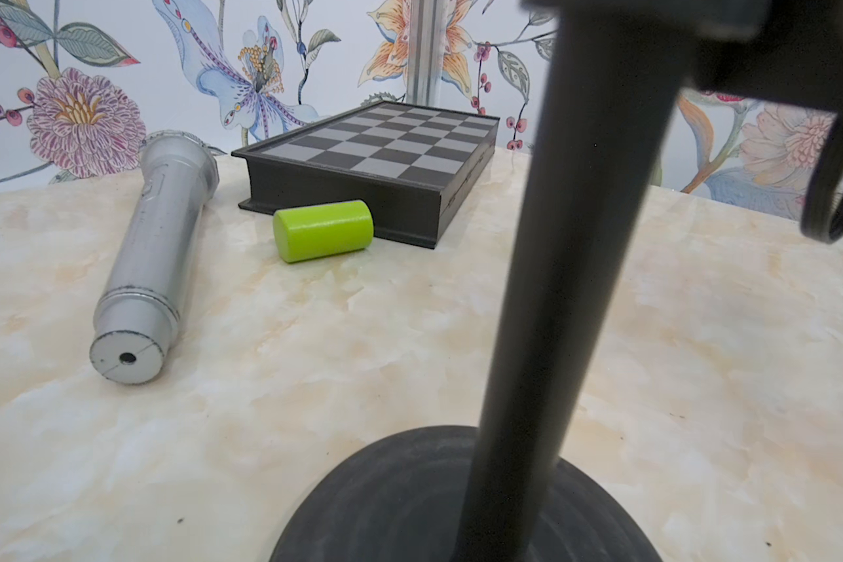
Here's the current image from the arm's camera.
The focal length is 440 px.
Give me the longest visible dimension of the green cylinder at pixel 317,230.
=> 6.0 centimetres
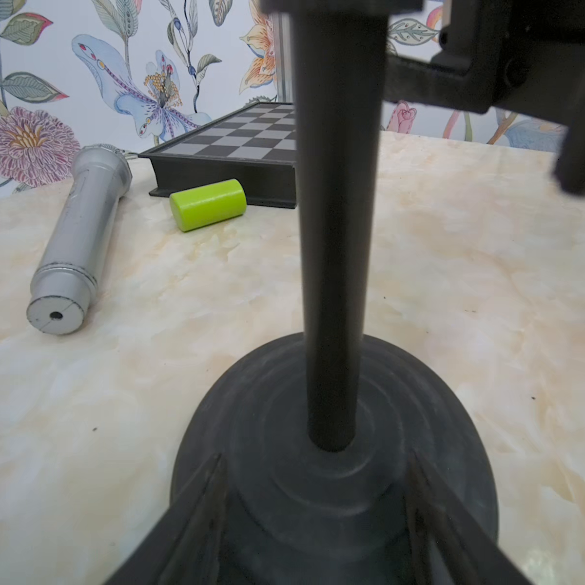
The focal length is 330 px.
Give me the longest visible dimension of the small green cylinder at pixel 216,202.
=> 6.0 centimetres
